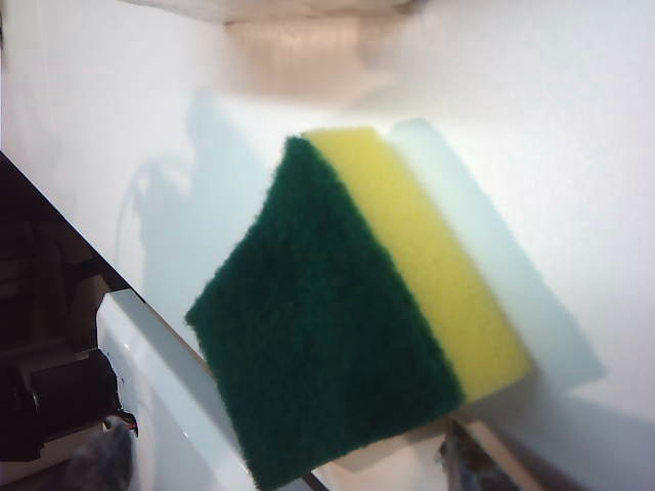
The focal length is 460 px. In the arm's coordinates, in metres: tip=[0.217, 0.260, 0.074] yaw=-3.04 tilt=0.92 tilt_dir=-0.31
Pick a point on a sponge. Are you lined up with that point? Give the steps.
Sponge: pixel (339, 318)
Where the gripper would land if lowered vertically: (367, 391)
Gap right in the image ≈ -0.009 m
Gap up in the image ≈ 0.015 m
Image right, in the arm's axes = (cos(yaw), sin(yaw)) = (cos(-3.04), sin(-3.04)) = (-0.995, -0.101)
Image up, in the arm's axes = (-sin(yaw), cos(yaw)) = (0.101, -0.995)
Move = gap right × image right + gap up × image up = -0.009 × (-0.995, -0.101) + 0.015 × (0.101, -0.995) = (0.010, -0.014) m
New position = tip + move = (0.217, 0.260) + (0.010, -0.014) = (0.227, 0.246) m
Length of the move = √(0.010² + (-0.014)²) = 0.017 m
Lined up (within 0.02 m)? 0.017 < 0.02, so yes
